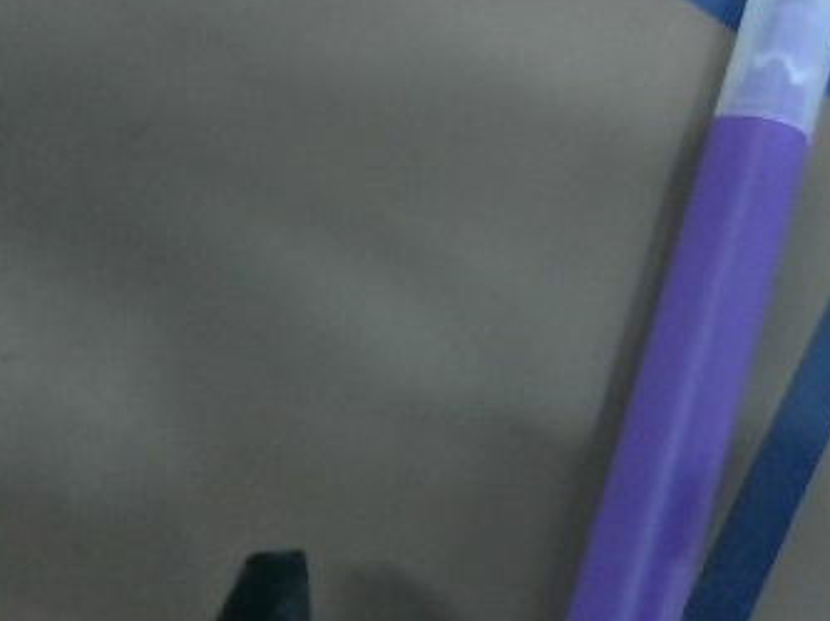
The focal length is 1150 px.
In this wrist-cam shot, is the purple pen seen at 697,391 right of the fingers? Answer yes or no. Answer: Yes
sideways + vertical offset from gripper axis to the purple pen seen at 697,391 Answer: Right 0.012 m, up 0.023 m
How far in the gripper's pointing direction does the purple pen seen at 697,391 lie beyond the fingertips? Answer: 0.014 m
